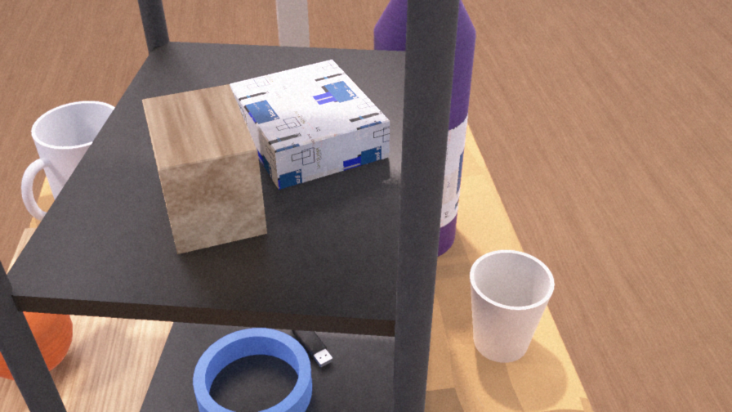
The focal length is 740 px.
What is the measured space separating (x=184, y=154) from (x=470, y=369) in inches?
14.56

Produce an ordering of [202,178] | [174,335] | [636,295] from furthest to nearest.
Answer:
[636,295] → [174,335] → [202,178]

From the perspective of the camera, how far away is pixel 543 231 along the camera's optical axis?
6.713 ft

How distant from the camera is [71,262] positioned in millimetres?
397

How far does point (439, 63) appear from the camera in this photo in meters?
0.263

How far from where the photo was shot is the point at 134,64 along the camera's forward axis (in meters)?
2.770

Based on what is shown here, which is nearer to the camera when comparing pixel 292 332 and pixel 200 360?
pixel 200 360

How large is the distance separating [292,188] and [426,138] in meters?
0.176

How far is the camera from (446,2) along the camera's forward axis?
0.249 m

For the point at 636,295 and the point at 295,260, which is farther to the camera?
the point at 636,295

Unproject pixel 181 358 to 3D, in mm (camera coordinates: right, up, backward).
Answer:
(-159, -132, -638)

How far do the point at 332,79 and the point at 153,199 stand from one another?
0.460 feet

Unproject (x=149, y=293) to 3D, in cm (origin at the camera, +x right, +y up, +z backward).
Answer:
(-11.1, -4.5, -37.9)

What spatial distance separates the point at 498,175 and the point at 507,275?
161.8cm

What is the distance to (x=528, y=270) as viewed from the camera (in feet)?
2.118

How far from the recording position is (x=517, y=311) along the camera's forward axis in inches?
23.38

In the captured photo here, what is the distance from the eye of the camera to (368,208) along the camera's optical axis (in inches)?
16.97

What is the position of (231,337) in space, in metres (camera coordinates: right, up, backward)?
(-0.114, -0.111, -0.625)

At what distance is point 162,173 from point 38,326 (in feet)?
1.017

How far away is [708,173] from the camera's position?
2250 millimetres

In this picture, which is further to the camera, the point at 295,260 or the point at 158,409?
the point at 158,409

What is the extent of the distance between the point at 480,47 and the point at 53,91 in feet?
5.222

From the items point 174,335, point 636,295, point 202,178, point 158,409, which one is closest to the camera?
point 202,178
